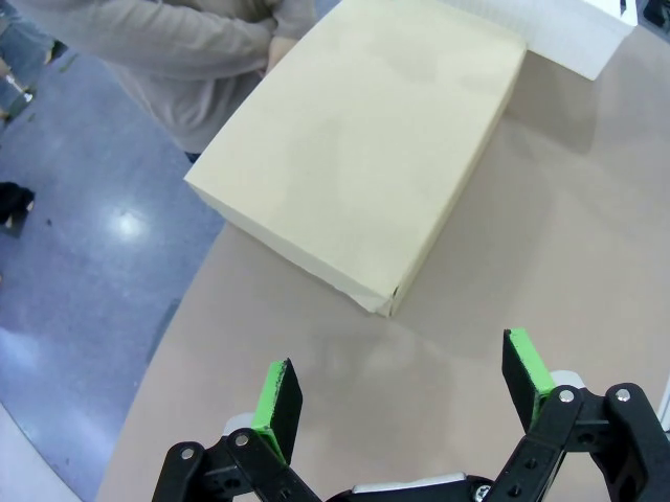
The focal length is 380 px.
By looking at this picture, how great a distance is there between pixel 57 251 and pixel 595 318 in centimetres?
208.9

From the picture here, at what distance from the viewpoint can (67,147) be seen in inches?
67.98

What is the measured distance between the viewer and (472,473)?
0.343 m

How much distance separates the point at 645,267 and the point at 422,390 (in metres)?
0.333

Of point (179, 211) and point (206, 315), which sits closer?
point (206, 315)

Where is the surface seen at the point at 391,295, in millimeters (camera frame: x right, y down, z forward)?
(41, 29, 285)

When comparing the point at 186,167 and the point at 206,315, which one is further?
the point at 186,167

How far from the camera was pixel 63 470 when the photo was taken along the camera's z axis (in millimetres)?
1255

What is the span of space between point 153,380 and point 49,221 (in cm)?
181.1

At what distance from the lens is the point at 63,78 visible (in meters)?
1.937

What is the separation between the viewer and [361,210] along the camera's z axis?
30.6cm

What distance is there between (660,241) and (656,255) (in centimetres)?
2.4

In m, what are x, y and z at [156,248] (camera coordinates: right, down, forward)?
(-0.755, -0.036, 1.472)

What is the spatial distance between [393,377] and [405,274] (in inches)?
5.73

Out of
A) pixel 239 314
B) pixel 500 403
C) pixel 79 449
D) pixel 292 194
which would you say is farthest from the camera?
pixel 79 449

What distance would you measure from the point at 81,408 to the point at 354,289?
1.663m

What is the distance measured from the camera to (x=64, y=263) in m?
1.531

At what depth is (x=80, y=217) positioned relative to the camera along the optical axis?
1.583 m

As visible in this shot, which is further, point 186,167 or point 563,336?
point 186,167

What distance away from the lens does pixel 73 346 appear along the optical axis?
4.624 ft

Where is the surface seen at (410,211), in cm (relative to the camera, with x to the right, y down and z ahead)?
(6.0, -3.7, 30.2)

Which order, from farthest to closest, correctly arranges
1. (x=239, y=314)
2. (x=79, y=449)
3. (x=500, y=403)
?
(x=79, y=449), (x=239, y=314), (x=500, y=403)

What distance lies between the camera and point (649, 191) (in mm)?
399
